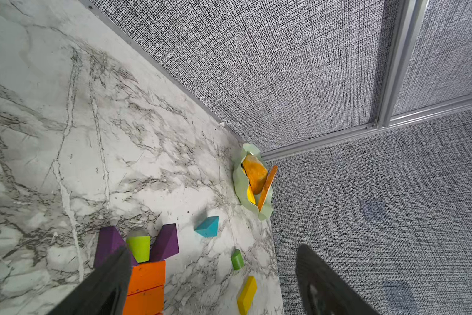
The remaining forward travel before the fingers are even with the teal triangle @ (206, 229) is 20.6 centimeters.
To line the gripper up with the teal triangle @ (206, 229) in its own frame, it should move 0.4 centimeters left and 22.5 centimeters down.
